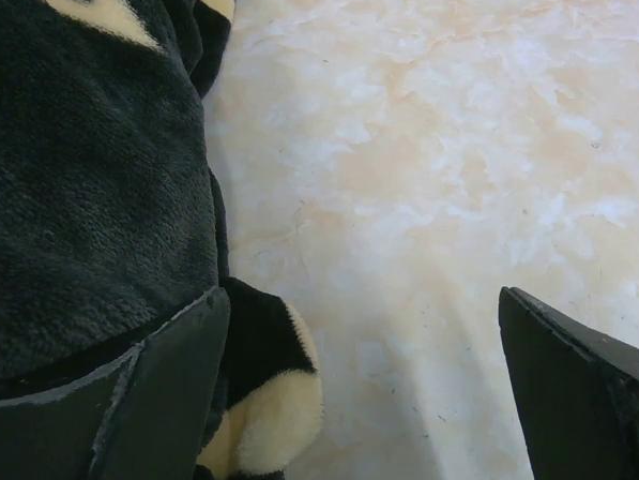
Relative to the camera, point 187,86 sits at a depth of 17.7 centimeters.
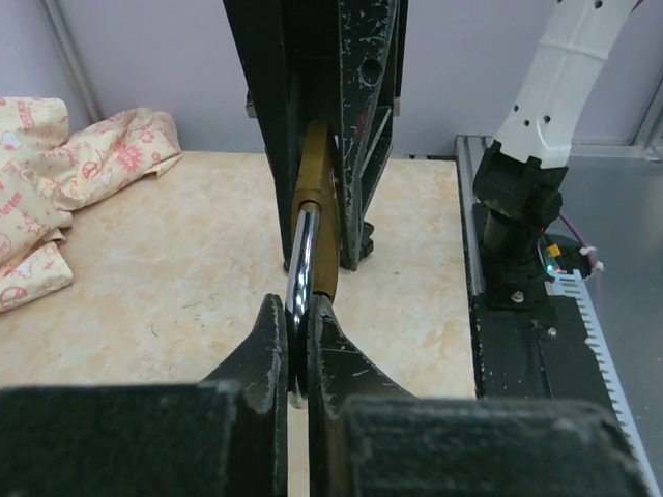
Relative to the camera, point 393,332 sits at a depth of 50.8 centimeters.
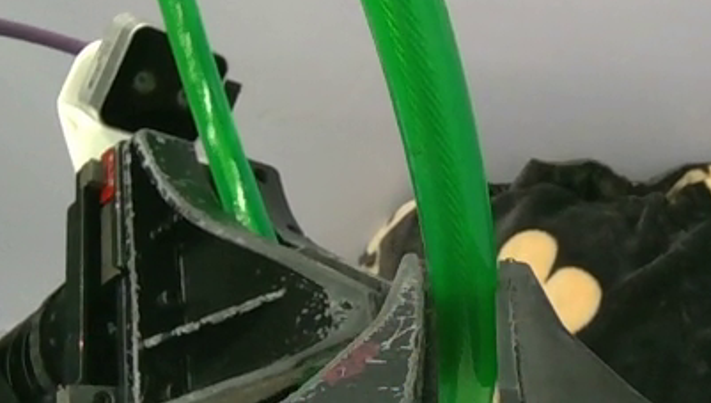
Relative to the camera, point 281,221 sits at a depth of 28.2 centimeters.
